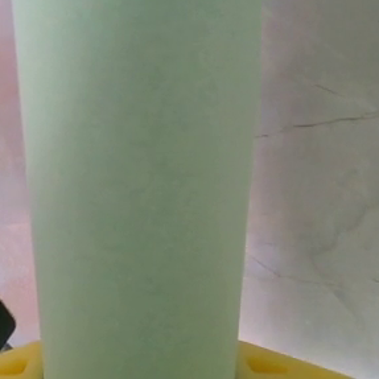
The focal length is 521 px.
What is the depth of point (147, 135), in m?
0.060
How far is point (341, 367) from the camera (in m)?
0.171
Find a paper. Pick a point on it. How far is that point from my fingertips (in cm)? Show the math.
Where the fingertips would meet: pixel (136, 365), depth: about 9.3 cm
Paper: pixel (135, 116), depth: about 5.9 cm
Forward = object depth - fingertip depth = 5.9 - 9.3 = -3.4 cm
Right of the fingertips: about -0.1 cm
Down from the fingertips: about -4.1 cm
Total distance = sqrt(forward^2 + right^2 + down^2) = sqrt((-3.4)^2 + (-0.1)^2 + (-4.1)^2) = 5.3 cm
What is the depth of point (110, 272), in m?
0.065
